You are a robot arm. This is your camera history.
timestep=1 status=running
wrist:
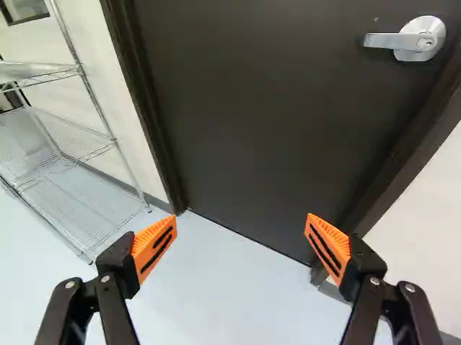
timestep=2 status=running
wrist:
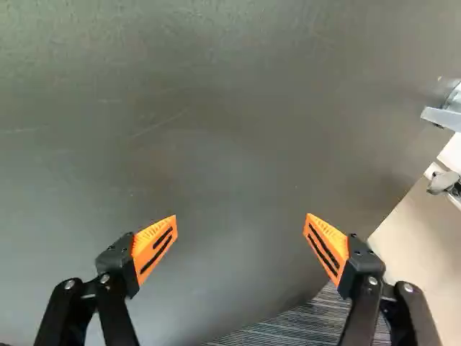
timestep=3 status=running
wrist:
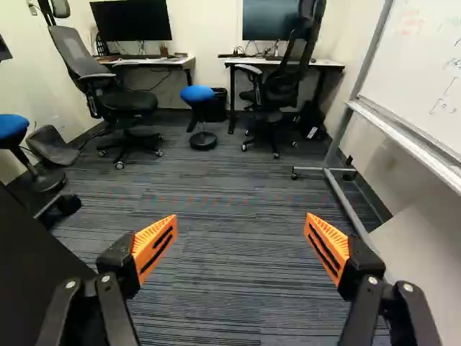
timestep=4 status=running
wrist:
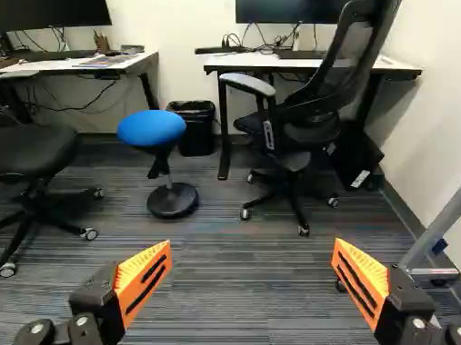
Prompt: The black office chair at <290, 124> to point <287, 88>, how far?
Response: About 95.9 cm.

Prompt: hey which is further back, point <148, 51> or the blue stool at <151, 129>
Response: Point <148, 51>.

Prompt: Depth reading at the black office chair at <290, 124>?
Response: About 101.9 cm.

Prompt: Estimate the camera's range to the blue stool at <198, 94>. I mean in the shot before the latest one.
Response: About 156.5 cm.

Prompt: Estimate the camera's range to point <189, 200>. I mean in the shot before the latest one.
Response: About 135.6 cm.

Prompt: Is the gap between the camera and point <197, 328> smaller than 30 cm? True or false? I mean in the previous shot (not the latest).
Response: False.

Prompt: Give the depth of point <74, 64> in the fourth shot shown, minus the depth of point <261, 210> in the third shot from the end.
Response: 114.4 cm.

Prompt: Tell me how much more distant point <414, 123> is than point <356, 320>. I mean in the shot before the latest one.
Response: About 63.2 cm.

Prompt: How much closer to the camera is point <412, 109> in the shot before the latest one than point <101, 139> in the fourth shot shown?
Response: 151.4 cm.

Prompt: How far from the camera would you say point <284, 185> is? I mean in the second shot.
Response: About 25.1 cm.

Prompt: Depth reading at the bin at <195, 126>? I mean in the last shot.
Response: About 185.0 cm.

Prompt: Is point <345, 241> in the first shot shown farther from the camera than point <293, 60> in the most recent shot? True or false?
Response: False.

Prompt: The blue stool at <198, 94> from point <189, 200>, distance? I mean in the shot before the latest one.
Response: About 96.8 cm.

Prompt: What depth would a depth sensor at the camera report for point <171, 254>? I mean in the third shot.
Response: About 103.1 cm.

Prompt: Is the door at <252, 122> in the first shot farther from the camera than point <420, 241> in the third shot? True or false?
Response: False.

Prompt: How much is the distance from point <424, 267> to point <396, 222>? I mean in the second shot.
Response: About 26.3 cm.

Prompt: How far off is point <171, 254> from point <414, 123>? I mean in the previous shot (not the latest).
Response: About 137.5 cm.

